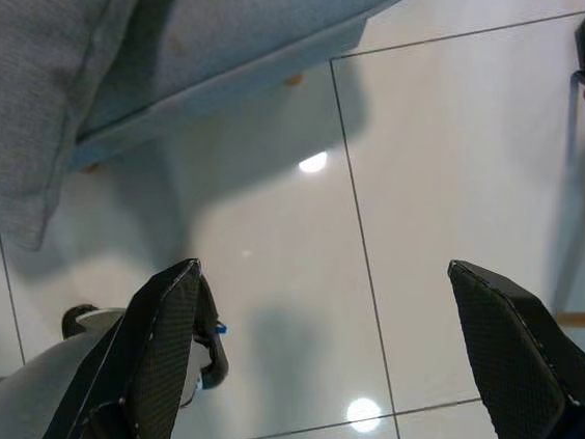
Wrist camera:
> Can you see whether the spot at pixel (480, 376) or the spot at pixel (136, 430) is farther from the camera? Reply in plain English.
My answer is the spot at pixel (480, 376).
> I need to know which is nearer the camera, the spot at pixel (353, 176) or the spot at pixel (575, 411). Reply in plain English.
That would be the spot at pixel (575, 411).
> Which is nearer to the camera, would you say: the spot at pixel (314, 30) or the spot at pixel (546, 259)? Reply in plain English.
The spot at pixel (314, 30) is the nearer one.
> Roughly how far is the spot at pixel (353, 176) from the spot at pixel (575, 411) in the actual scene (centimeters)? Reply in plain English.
It comes to 59.6 cm.
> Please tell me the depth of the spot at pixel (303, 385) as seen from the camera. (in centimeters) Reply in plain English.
Estimated at 64.6 cm.
